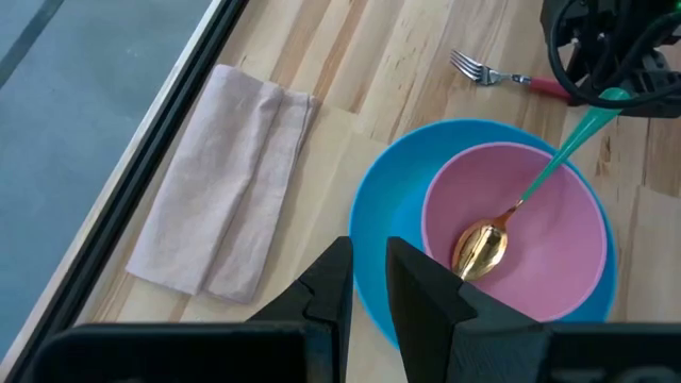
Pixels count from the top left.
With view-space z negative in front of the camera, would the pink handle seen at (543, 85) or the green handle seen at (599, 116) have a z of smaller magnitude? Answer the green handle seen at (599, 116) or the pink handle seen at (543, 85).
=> The green handle
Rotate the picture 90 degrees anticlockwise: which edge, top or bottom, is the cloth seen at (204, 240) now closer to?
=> Bottom
